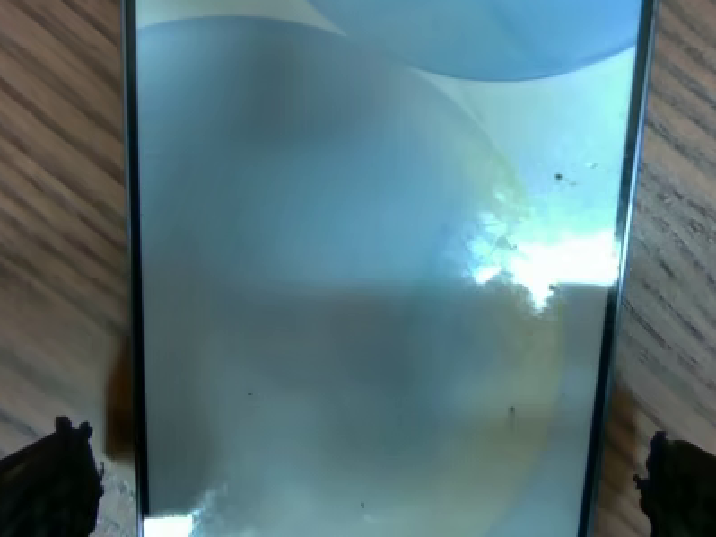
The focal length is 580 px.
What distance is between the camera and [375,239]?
89 mm

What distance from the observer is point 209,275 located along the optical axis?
9.2 centimetres

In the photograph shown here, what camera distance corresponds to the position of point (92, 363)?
0.105 meters

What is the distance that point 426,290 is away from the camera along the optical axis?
0.300 ft

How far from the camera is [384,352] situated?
0.307 feet

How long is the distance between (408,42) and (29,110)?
63mm

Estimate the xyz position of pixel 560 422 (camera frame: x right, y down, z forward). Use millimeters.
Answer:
(34, 26, 98)

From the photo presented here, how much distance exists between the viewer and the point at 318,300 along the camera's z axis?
0.301 feet

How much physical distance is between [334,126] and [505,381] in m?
0.049

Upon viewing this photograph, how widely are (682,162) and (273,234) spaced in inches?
2.71

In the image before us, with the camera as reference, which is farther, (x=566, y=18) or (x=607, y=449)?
(x=607, y=449)

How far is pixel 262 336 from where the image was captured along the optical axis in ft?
0.306

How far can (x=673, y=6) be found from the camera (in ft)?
0.298

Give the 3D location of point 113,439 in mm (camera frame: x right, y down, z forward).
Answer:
(-44, 31, 108)

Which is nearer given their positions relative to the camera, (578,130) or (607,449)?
(578,130)

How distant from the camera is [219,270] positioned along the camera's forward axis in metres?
0.091

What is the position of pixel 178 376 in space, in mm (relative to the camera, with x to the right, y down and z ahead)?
(-29, 17, 95)

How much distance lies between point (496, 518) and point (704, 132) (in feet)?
0.242
